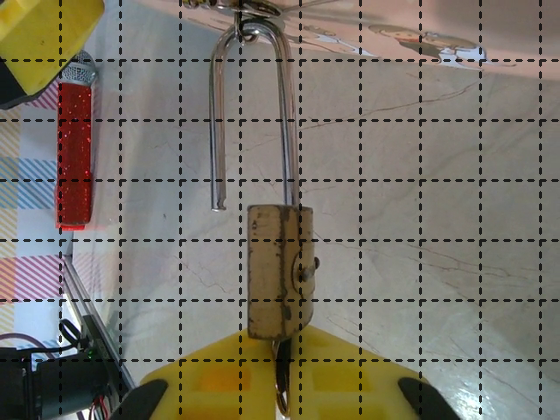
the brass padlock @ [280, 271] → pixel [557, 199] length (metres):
0.074
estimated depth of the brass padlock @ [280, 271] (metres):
0.069
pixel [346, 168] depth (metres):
0.138
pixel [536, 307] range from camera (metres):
0.089
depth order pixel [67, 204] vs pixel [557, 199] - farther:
pixel [67, 204]
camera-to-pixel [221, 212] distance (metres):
0.211
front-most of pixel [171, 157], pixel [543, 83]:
pixel [543, 83]
